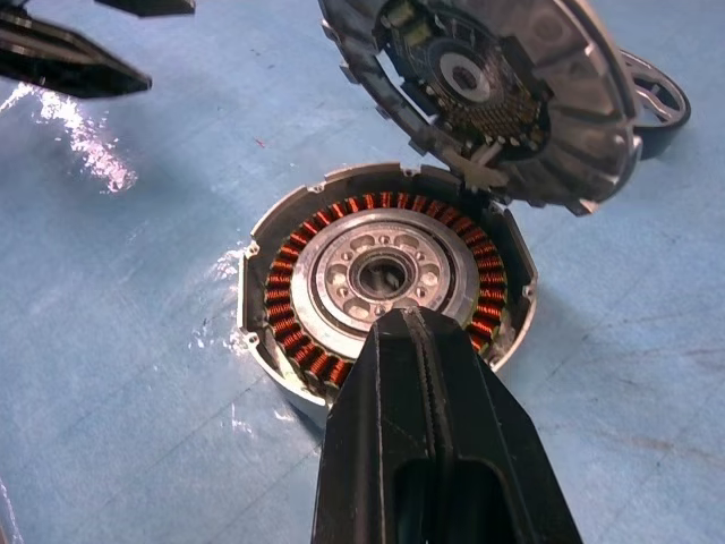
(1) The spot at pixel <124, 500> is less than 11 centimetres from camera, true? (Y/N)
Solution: N.
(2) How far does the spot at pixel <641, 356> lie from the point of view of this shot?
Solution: About 15.0 centimetres.
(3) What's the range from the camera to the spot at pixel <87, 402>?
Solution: About 16.6 centimetres.
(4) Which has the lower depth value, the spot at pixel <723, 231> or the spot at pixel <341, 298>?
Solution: The spot at pixel <341, 298>.
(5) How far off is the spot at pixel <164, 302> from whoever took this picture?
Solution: About 18.7 centimetres.
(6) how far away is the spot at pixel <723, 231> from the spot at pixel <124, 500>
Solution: About 23.9 centimetres.
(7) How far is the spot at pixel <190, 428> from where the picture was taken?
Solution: About 15.6 centimetres.
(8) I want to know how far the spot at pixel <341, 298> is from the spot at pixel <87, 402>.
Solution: About 10.7 centimetres.
